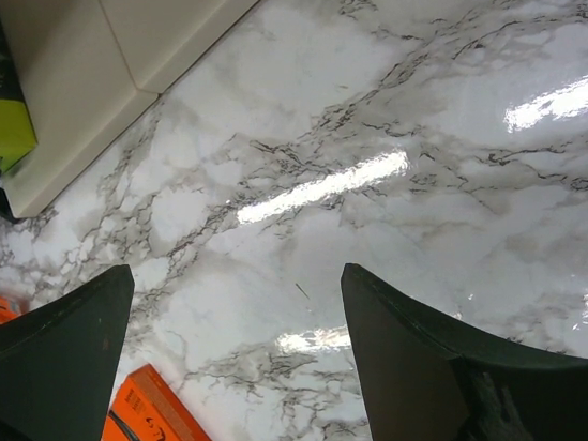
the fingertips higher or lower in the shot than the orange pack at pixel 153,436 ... higher
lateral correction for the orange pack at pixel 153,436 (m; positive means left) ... 0.081
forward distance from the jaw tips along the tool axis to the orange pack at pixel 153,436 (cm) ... 1.0
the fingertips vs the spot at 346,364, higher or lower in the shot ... higher
